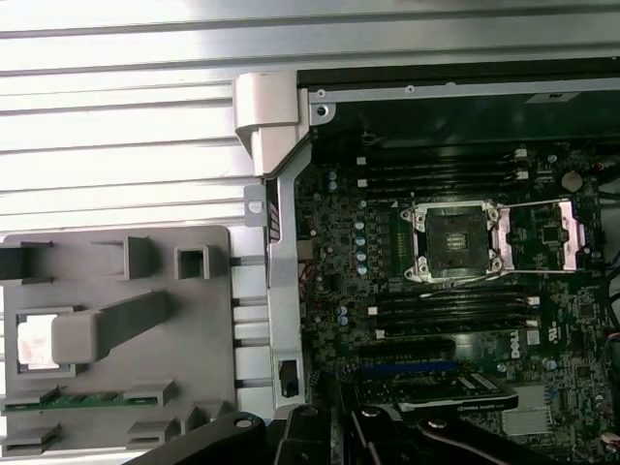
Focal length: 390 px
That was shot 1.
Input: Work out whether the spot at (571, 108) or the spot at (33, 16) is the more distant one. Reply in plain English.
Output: It's the spot at (33, 16).
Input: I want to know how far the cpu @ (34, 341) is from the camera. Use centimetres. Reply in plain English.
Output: 35.0 centimeters or so.
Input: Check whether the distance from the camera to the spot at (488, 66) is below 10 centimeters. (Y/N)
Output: N
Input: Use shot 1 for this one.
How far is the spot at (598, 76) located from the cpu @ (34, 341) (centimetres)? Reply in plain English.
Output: Close to 47.5 centimeters.
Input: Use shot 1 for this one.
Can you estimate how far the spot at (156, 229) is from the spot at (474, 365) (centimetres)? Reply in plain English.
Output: Roughly 33.0 centimeters in a straight line.
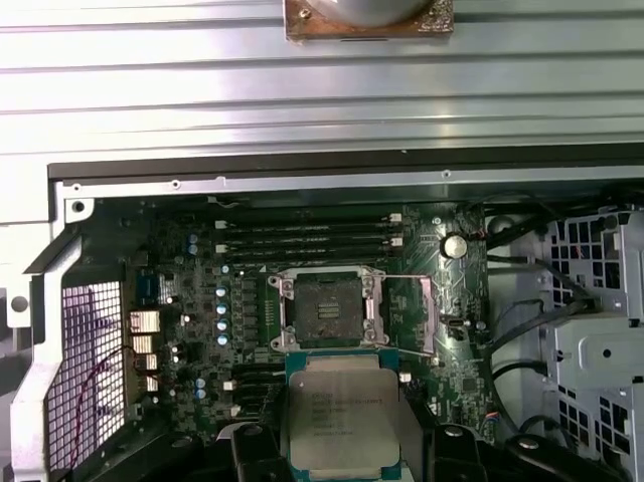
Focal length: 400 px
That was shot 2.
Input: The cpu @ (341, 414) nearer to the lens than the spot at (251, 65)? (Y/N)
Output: Y
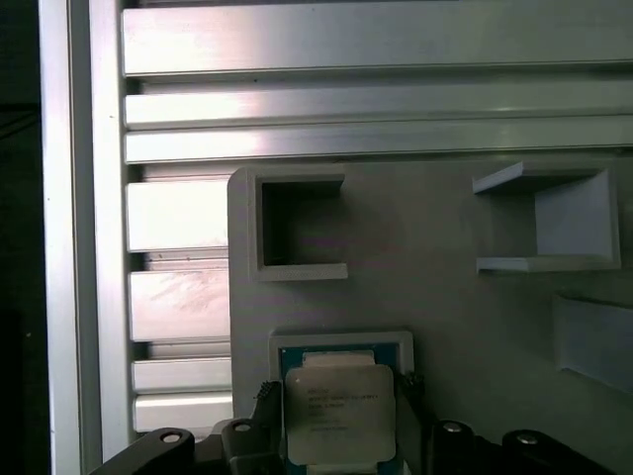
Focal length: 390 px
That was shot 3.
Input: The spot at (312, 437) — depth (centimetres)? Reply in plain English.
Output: Roughly 15.1 centimeters from the viewpoint.
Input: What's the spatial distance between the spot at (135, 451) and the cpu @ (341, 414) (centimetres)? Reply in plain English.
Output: About 7.9 centimeters, straight-line.
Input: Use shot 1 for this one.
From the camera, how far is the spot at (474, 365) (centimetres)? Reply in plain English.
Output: Around 35.8 centimeters.
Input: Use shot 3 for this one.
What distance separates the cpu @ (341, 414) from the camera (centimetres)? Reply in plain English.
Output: It's about 15.1 centimeters away.
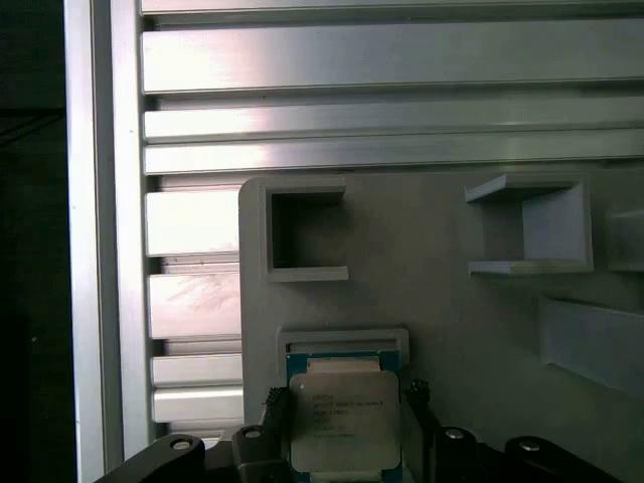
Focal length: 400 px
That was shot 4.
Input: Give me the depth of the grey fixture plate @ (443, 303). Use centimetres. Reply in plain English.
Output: Looks like 18.8 centimeters.
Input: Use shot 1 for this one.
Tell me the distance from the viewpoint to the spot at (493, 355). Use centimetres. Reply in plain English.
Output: It's roughly 35.9 centimeters from the lens.
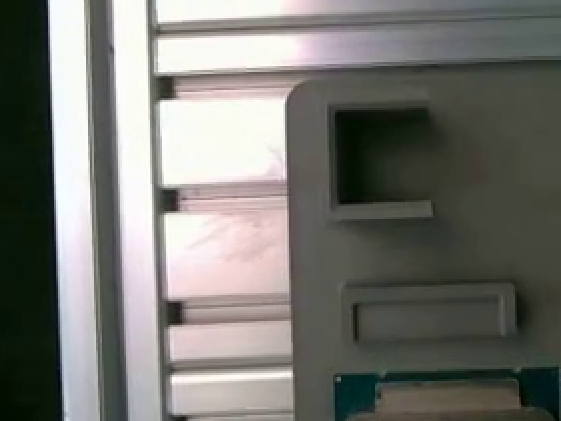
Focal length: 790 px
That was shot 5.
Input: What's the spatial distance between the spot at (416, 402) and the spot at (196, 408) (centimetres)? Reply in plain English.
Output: ~14.3 centimeters
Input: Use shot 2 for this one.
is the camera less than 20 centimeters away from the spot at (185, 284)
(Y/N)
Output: N
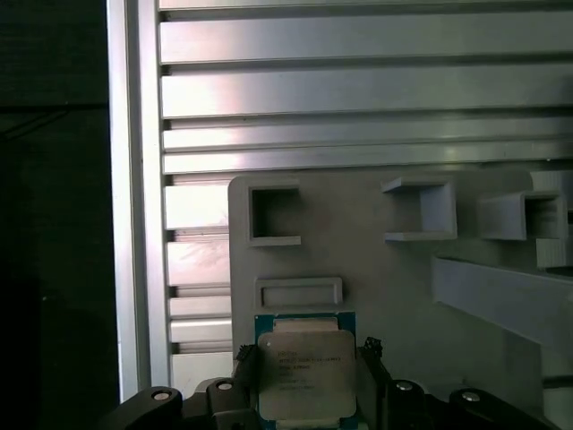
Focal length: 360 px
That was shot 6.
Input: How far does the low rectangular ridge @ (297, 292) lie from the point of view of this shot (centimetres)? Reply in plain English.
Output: Roughly 23.4 centimeters from the viewpoint.
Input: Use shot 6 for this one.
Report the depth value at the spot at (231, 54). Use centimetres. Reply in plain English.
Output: Roughly 25.5 centimeters from the viewpoint.
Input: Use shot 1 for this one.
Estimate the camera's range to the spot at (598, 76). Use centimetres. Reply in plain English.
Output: Roughly 21.3 centimeters.
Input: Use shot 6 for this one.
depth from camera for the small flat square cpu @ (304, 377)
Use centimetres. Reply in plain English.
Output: Close to 15.3 centimeters.
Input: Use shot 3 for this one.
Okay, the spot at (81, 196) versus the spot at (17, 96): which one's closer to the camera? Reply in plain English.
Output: The closer one is the spot at (81, 196).
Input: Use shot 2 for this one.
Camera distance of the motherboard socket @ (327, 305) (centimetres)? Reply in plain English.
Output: 34.8 centimeters.
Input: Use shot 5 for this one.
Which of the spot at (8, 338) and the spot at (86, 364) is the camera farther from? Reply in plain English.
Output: The spot at (8, 338).
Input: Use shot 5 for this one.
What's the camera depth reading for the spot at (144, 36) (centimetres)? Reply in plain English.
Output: Roughly 28.6 centimeters from the viewpoint.
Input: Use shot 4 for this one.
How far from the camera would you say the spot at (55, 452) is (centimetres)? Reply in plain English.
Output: Roughly 101.1 centimeters from the viewpoint.
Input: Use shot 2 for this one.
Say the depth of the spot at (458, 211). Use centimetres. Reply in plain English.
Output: The spot at (458, 211) sits about 35.4 centimeters away.
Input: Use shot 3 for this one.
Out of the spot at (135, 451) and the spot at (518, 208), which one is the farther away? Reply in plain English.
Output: The spot at (518, 208) is deeper.
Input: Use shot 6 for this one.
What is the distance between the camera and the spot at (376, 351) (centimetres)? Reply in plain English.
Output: Depth: 15.2 centimeters.
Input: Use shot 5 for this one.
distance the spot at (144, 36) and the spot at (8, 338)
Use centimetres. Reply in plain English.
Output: Close to 97.1 centimeters.
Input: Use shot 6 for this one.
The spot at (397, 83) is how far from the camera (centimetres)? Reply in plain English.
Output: It's about 25.7 centimeters away.
